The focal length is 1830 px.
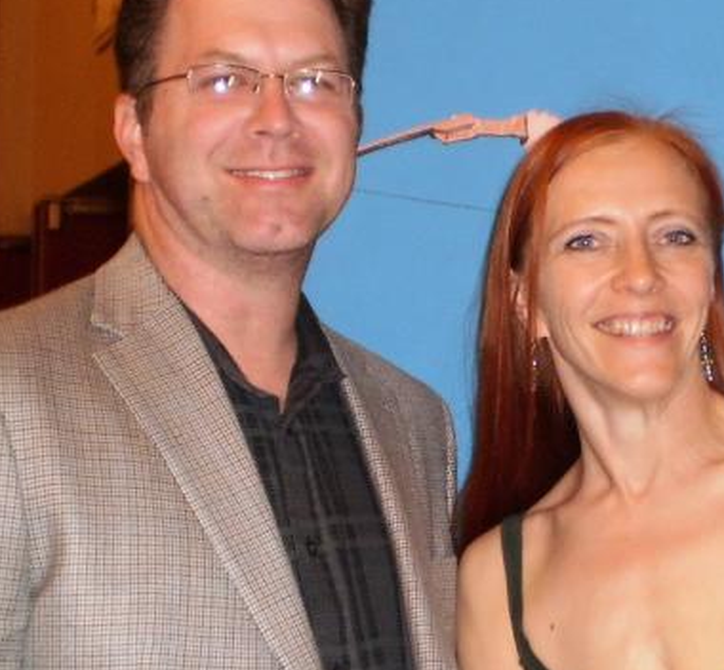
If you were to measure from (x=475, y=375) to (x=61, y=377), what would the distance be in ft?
2.84

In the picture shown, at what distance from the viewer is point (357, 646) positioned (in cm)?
219

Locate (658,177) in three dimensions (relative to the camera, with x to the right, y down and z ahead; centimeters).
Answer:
(37, -20, 229)

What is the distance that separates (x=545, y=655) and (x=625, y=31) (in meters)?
1.01

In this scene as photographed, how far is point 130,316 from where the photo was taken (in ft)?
7.30

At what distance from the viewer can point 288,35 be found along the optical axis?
2.31 meters

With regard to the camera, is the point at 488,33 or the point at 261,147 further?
the point at 488,33

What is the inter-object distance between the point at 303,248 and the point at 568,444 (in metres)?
0.51

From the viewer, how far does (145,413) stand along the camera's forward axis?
83.9 inches

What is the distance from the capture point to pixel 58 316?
220 cm

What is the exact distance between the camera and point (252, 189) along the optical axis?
2.24m

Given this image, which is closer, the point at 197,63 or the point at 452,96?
the point at 197,63

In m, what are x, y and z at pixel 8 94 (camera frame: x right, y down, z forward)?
(-1.70, -1.16, 8.93)

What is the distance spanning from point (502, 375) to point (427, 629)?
1.31 ft

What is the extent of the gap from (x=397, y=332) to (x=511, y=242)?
1.54 feet

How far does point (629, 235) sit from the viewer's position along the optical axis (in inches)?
89.4

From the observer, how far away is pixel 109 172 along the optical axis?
22.9 feet

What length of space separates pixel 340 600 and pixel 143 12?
0.79 m

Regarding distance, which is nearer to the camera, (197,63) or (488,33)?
(197,63)

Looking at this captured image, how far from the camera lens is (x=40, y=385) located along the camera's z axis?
6.77ft

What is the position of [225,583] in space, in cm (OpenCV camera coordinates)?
(-15, 28, 207)
